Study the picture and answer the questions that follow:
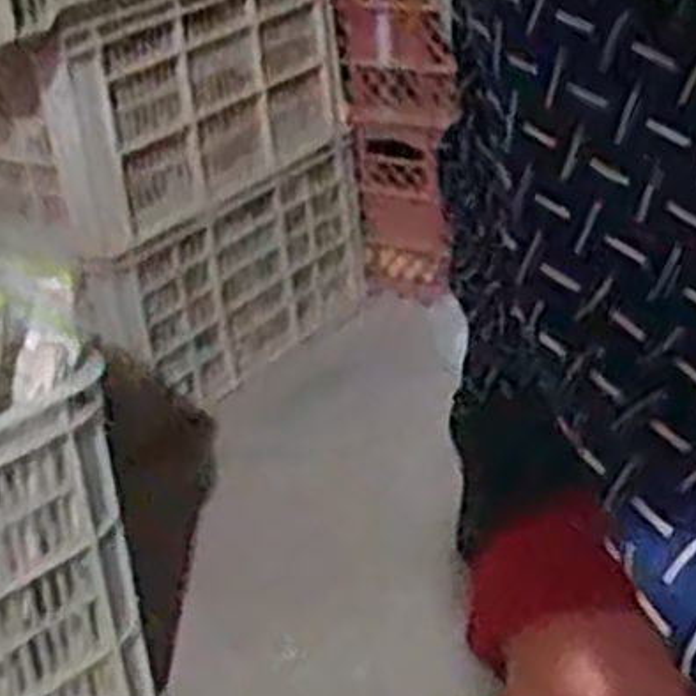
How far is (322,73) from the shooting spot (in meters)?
1.538

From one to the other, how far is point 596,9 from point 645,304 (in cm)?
5.1

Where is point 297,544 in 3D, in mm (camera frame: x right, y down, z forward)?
(-46, 178, 1249)

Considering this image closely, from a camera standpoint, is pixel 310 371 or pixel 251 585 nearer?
pixel 251 585

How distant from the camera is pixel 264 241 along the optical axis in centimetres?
153.3

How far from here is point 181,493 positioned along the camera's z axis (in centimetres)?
144.0

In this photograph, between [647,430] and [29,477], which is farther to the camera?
[29,477]

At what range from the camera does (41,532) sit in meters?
0.944

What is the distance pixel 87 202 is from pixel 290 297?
0.328 meters

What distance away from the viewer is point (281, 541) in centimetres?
126.3

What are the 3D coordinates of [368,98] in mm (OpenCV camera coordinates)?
(24, -292, 1580)

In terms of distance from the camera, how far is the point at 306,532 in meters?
1.263

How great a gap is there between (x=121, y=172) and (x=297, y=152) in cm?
29.6

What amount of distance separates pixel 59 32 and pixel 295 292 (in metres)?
0.467

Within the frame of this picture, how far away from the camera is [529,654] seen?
1.181ft

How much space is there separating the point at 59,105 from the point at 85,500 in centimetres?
48.2

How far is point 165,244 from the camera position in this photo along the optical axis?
1394mm

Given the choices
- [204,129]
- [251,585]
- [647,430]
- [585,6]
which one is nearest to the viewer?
[647,430]

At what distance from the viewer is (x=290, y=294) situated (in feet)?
5.150

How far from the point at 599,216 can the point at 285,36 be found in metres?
1.303

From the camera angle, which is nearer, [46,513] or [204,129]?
[46,513]

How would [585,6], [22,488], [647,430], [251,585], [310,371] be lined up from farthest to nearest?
[310,371], [251,585], [22,488], [585,6], [647,430]

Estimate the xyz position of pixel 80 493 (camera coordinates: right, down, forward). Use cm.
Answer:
(-18.8, 10.2, 96.1)
